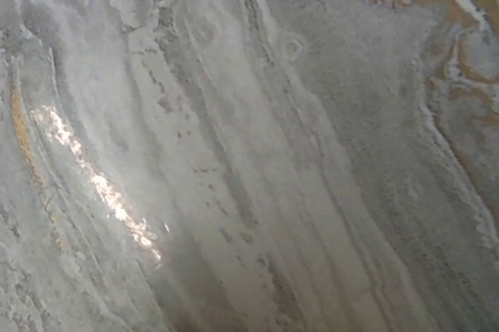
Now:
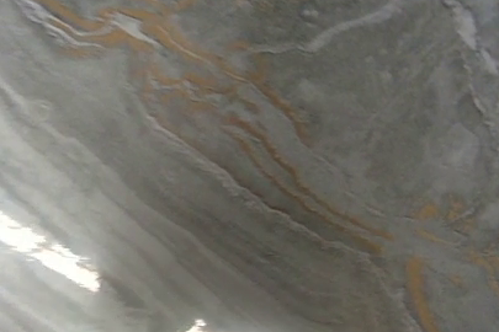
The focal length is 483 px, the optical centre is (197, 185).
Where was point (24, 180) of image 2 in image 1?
[229, 119]
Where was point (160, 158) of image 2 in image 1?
[414, 163]
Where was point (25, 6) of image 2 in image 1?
out of view
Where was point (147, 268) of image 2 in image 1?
[327, 281]
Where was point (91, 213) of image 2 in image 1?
[293, 191]
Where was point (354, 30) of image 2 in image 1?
out of view
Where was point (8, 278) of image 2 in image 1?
[156, 220]
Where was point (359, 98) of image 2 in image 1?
out of view
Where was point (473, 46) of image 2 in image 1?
out of view
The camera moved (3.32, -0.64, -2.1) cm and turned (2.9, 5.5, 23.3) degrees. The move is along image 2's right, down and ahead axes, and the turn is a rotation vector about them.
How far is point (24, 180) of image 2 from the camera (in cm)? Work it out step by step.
Same point in image 1: (229, 119)
Lens distortion: small
With the camera's turn undone = (229, 119) rotated by (-2.9, -5.5, -23.3) degrees = (160, 145)
Disparity in x = 160 - 24 = 136 px
Pixels from centre = 160 - 197 = -37 px
Depth = (focal length · move right - pixels from centre · move ahead) / disparity = (483 · 3.32 - (-37) · (-2.1)) / 136 = (1603.56 - 77.7) / 136 = 1525.86 / 136 = 11.2 cm
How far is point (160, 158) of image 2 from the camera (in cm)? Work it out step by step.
Same point in image 1: (414, 163)
Lens distortion: small
With the camera's turn undone = (414, 163) rotated by (-2.9, -5.5, -23.3) degrees = (340, 116)
Disparity in x = 340 - 160 = 180 px
Pixels from centre = 340 - 197 = 143 px
Depth = (focal length · move right - pixels from centre · move ahead) / disparity = (483 · 3.32 - 143 · (-2.1)) / 180 = (1603.56 - (-300.3)) / 180 = 1903.86 / 180 = 10.6 cm
